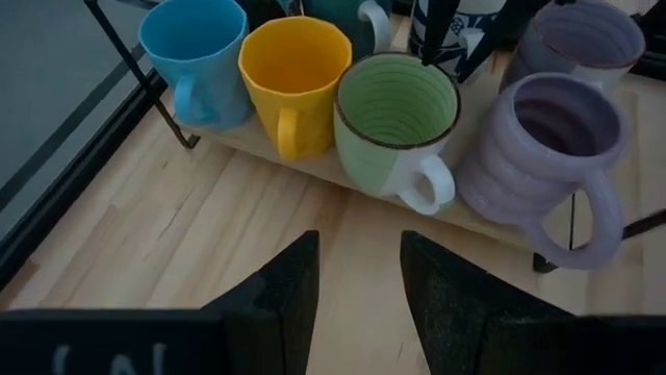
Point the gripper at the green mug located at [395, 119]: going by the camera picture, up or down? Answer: Up
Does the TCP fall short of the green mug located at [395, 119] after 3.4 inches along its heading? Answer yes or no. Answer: Yes
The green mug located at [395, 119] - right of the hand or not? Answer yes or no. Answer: Yes
